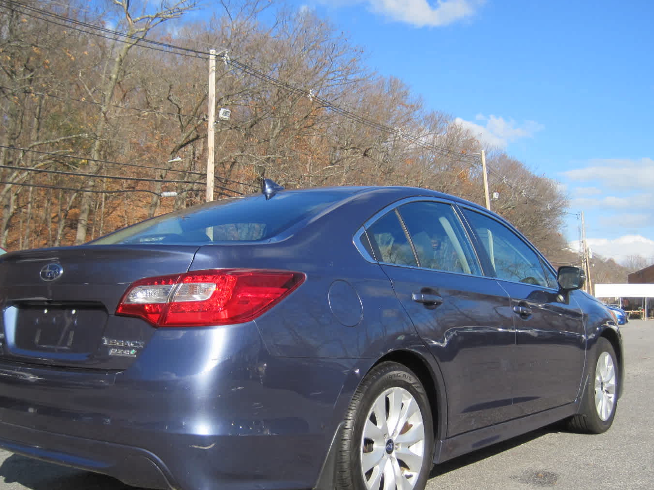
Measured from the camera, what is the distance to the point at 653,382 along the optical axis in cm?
881

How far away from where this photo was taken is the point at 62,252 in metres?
2.99

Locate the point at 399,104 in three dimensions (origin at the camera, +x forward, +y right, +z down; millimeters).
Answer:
(47236, 4814, -9364)

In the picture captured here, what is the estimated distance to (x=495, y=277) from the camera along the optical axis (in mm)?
4285

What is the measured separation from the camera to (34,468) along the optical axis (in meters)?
4.02

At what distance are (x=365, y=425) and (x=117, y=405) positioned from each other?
1.04 metres

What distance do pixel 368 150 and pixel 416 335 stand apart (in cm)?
3932

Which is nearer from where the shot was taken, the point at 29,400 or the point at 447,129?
the point at 29,400

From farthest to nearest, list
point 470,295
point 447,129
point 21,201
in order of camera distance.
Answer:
point 447,129, point 21,201, point 470,295

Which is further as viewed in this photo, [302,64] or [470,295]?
[302,64]

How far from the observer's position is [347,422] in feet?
9.48

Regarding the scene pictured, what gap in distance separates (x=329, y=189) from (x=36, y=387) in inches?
74.3

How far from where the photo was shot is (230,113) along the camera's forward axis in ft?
112

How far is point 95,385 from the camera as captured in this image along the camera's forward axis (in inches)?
104

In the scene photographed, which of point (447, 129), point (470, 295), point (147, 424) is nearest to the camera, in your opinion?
point (147, 424)

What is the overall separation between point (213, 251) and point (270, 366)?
1.64 ft

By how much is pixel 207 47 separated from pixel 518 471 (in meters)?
33.8

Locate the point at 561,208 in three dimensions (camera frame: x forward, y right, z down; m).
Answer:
(65.20, 21.58, -3.34)

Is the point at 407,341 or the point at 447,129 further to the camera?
the point at 447,129

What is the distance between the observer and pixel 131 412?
2.57 metres

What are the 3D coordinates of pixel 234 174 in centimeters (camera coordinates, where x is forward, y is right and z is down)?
(3554, -471, -358)

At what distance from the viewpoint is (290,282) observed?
9.17 feet

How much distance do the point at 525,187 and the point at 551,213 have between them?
3348 mm
